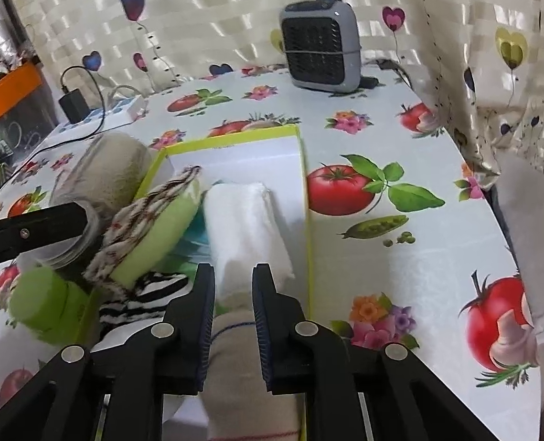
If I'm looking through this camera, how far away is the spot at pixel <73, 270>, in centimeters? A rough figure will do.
Approximately 19 cm
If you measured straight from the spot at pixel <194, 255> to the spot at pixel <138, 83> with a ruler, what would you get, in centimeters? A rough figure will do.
Approximately 54 cm
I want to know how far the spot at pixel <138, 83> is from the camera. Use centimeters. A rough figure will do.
Approximately 55 cm
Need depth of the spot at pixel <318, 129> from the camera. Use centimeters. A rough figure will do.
Approximately 33 cm
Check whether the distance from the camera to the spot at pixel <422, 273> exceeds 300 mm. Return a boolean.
False
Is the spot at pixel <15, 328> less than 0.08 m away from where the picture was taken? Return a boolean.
False
